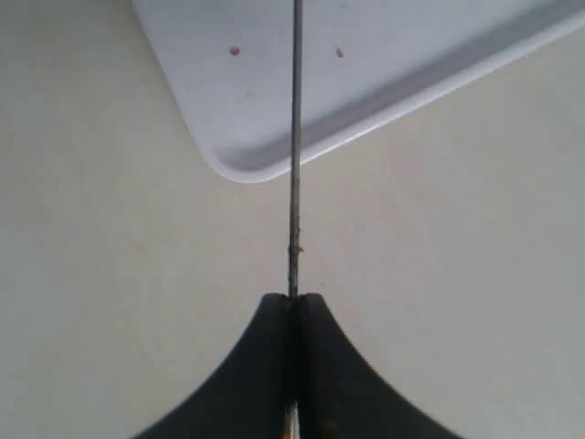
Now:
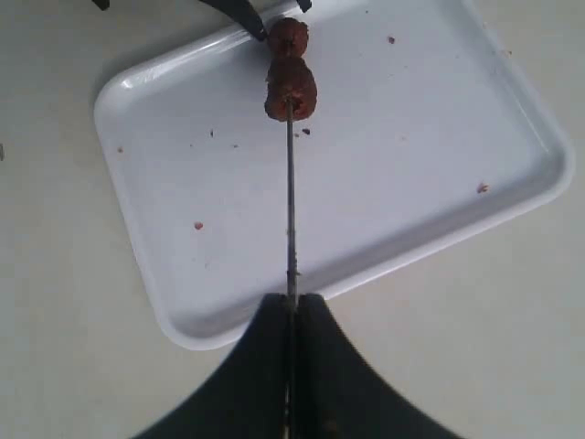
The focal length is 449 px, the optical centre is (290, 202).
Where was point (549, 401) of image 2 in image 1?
out of view
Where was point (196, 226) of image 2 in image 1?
[233, 52]
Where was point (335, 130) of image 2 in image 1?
out of view
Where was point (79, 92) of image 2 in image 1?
out of view
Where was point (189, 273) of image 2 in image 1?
[230, 107]
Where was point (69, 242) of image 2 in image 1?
[102, 83]
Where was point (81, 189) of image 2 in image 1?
[105, 24]
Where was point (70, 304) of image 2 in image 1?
[114, 145]
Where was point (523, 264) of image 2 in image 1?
out of view
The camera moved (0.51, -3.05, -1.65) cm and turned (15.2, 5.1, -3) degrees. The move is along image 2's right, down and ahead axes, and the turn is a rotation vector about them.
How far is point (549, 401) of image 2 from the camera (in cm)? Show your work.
In image 1: out of view, so can't triangulate
Estimated depth ≈ 23.0 cm
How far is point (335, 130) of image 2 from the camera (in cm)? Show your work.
In image 1: out of view, so can't triangulate
Estimated depth ≈ 28.8 cm
